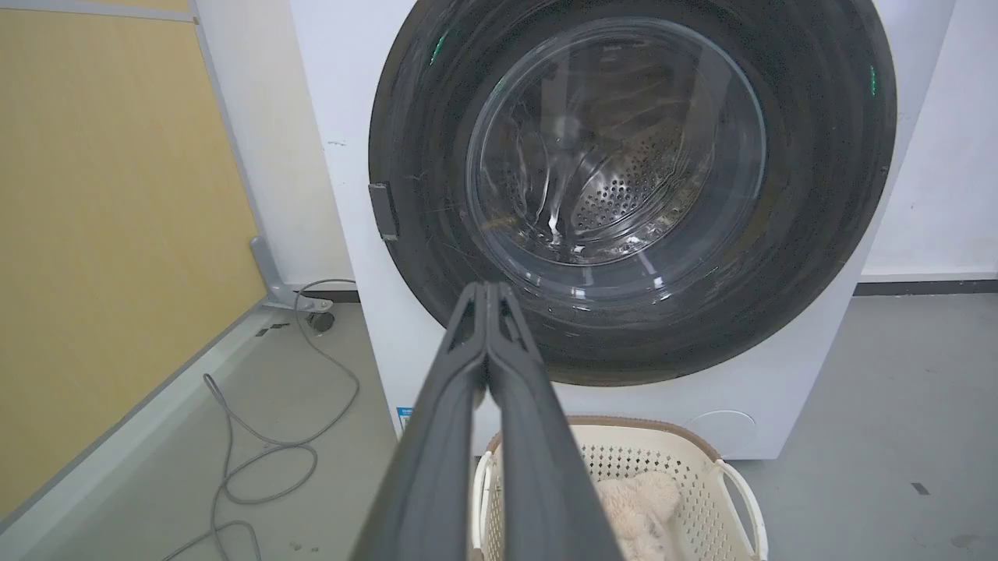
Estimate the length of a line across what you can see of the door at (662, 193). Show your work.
Actual size ≈ 48.7 cm
Opposite edges: (370, 193), (880, 193)
Size in the image = 880 − 370 = 510 px
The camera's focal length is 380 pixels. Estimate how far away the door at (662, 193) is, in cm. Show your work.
Depth = focal length × actual size ÷ size in the image = 380 × 48.7 ÷ 510 = 36.3 cm
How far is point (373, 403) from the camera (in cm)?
79.6
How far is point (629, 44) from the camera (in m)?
0.353
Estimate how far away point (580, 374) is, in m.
0.483
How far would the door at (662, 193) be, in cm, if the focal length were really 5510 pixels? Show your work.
Depth = focal length × actual size ÷ size in the image = 5510 × 48.7 ÷ 510 = 526.2 cm
